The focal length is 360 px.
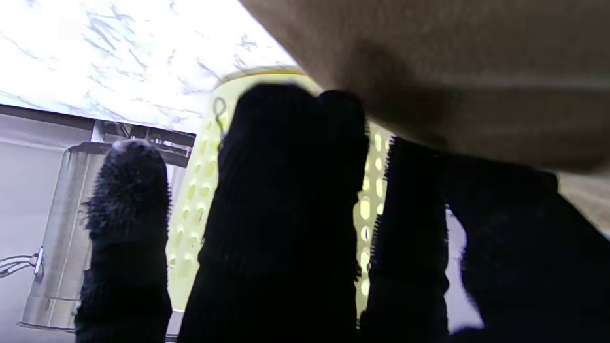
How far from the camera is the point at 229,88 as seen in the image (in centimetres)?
28.7

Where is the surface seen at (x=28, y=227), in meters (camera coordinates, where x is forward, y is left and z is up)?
(0.459, 0.358, -0.072)

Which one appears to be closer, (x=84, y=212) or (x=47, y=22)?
(x=47, y=22)

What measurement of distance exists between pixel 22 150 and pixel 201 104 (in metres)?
0.289

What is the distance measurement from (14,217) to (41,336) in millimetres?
154

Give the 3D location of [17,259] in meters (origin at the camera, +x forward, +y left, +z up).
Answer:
(0.451, 0.365, -0.112)

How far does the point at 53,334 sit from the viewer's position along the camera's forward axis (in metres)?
0.452

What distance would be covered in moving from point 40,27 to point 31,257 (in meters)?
0.345

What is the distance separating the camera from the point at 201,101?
1.172 ft

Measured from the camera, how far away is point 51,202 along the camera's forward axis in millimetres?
469

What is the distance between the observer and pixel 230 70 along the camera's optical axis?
27.6cm

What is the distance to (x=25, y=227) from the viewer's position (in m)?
0.457

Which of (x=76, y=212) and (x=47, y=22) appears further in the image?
(x=76, y=212)

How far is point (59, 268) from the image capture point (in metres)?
0.461

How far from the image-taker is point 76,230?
46.9 cm

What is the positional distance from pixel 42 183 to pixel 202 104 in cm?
27.6
